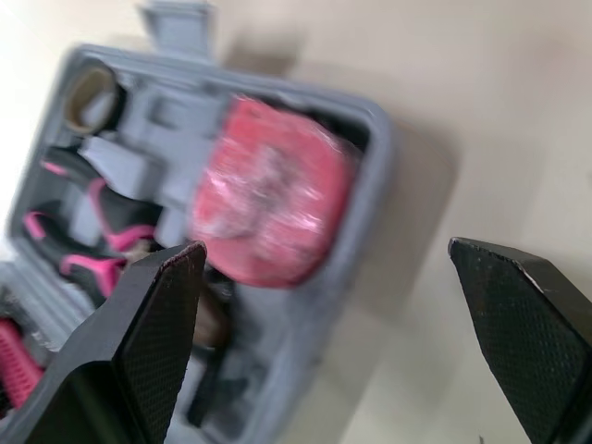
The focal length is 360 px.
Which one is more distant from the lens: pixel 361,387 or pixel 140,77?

Pixel 140,77.

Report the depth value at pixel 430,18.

~111 mm.

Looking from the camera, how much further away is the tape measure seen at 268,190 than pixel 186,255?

~24 mm.

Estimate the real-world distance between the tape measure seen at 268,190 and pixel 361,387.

~65 mm.

